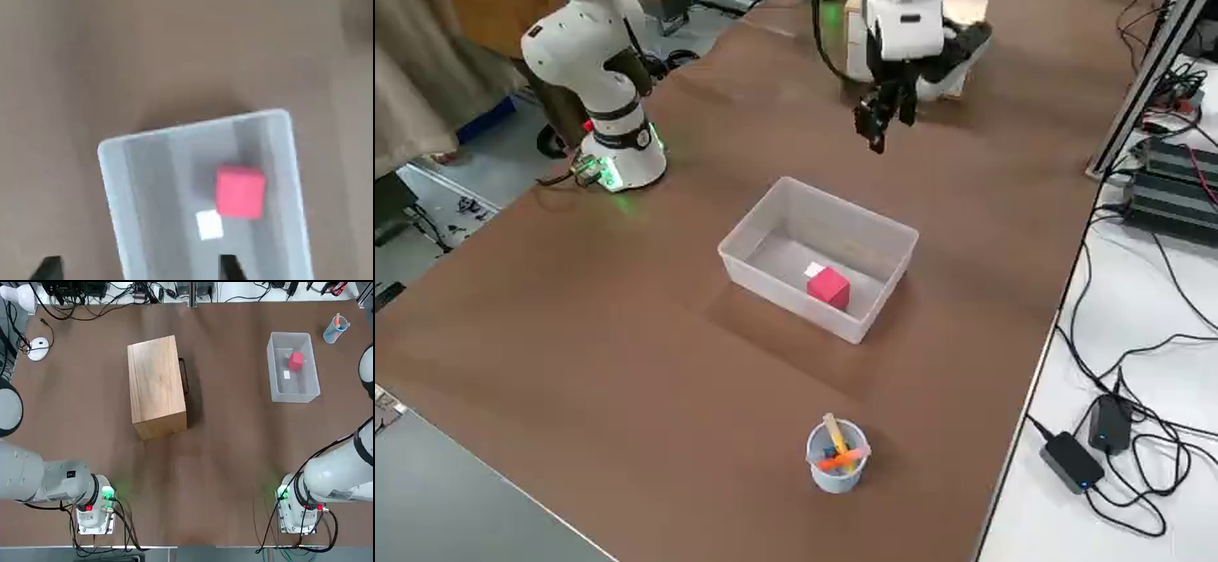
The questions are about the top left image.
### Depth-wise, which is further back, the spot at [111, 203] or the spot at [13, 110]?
spot at [13, 110]

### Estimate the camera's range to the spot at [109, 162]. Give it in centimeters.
45.6

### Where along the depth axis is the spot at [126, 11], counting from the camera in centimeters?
50.1

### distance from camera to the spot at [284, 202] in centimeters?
49.5

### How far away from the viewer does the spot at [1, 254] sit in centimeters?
55.1

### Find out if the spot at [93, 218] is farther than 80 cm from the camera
nope

